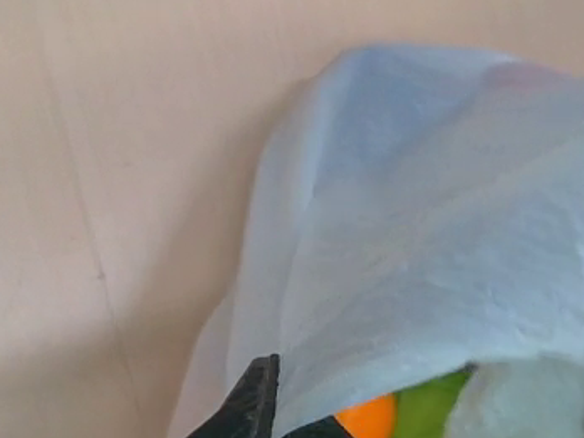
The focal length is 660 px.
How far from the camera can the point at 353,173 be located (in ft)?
1.097

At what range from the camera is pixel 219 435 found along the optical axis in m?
0.095

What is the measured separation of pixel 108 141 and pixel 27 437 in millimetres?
137

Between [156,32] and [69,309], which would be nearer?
[69,309]

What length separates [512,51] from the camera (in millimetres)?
435

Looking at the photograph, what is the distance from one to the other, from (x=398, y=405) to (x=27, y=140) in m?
0.208

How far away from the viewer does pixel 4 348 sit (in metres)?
0.275

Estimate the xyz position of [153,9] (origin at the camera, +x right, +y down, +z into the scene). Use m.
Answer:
(-0.068, -0.102, 0.340)

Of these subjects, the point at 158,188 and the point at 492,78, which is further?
the point at 492,78

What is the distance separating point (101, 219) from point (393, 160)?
0.146m

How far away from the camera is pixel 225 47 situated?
0.351m

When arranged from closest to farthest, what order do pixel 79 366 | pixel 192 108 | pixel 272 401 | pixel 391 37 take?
pixel 272 401, pixel 79 366, pixel 192 108, pixel 391 37

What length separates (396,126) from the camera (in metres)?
0.352

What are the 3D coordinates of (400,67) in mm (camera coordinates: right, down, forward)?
(59, -81, 369)

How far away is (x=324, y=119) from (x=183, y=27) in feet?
0.276

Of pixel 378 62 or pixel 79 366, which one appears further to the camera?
pixel 378 62

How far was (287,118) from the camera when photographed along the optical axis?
0.350 meters

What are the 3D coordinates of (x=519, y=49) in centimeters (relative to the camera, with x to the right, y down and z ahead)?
(14.8, -10.9, 43.7)

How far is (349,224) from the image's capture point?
0.305m

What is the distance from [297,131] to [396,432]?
0.156m

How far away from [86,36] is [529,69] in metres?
0.245

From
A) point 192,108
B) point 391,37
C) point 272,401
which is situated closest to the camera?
point 272,401

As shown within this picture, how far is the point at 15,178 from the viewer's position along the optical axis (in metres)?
0.293
